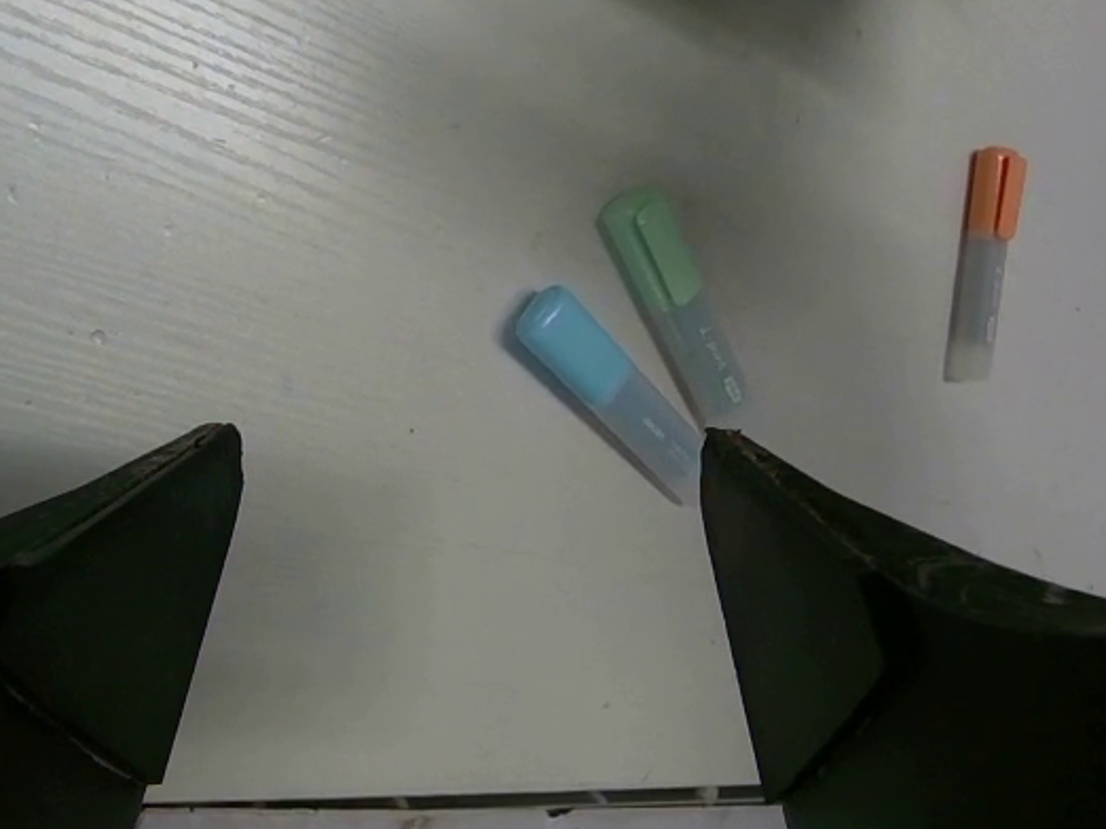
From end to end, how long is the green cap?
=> approx. 4.5 cm
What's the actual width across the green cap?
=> approx. 2.4 cm
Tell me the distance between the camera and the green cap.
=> approx. 29.4 cm
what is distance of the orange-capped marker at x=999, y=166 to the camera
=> approx. 40.6 cm
